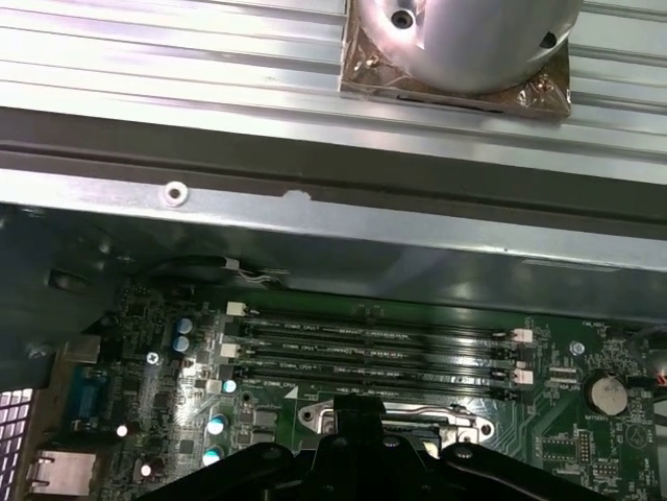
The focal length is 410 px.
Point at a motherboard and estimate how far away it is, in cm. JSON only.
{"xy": [204, 373], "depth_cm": 21.5}
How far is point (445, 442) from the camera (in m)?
0.21
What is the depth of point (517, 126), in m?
0.29
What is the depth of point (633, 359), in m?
0.23
